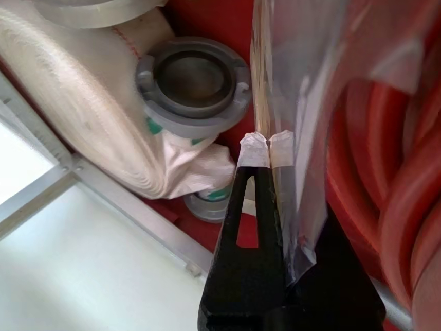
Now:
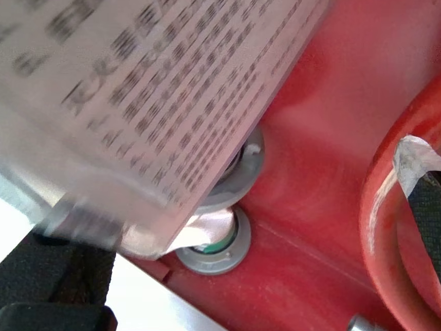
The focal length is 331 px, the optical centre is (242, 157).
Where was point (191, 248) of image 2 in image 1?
[198, 195]
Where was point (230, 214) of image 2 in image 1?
[232, 166]
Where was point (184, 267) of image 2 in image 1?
[191, 215]
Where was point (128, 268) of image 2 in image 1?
[142, 207]
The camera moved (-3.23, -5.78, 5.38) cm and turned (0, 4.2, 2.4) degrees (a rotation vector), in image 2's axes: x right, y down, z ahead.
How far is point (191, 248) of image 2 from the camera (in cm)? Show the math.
Same point in image 1: (198, 195)
Lens distortion: small
Corrected for the turn = (198, 195) rotated by (0, -4.2, -2.4) degrees = (175, 198)
Shift in y = 198 - 248 = -50 px
Pixels from centre = 198 - 157 = 41 px
Depth = (focal length * move down - pixels from centre * move ahead) / shift = (331 * (-5.78) - 41 * 5.38) / (-50) = (-1913.18 - 220.58) / (-50) = -2133.76 / (-50) = 42.7 cm
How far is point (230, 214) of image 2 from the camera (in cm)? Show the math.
Same point in image 1: (232, 166)
Lens distortion: small
Corrected for the turn = (232, 166) rotated by (0, -4.2, -2.4) degrees = (208, 167)
Shift in y = 167 - 214 = -47 px
Pixels from centre = 167 - 157 = 10 px
Depth = (focal length * move down - pixels from centre * move ahead) / shift = (331 * (-5.78) - 10 * 5.38) / (-47) = (-1913.18 - 53.8) / (-47) = -1966.98 / (-47) = 41.9 cm
